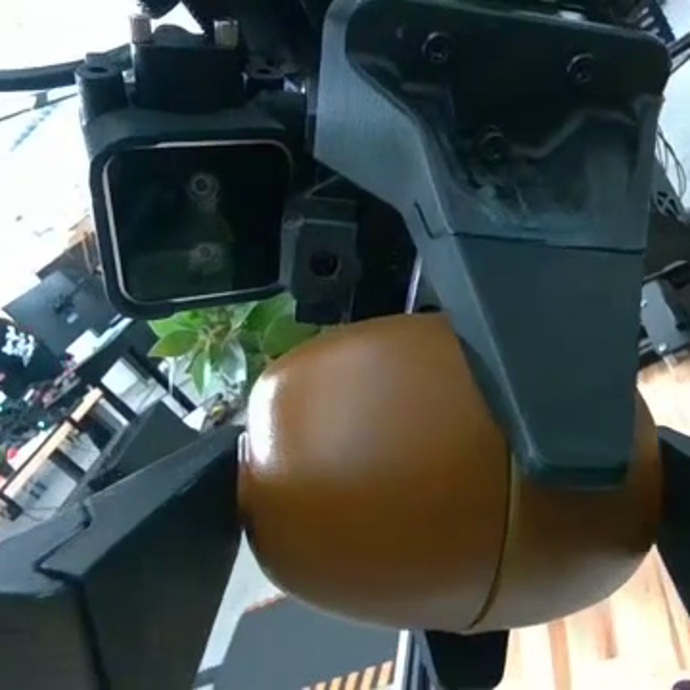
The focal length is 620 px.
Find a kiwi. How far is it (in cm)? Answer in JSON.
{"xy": [436, 470], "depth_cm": 7.6}
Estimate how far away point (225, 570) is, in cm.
9.4
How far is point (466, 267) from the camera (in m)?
0.078
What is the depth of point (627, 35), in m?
0.099
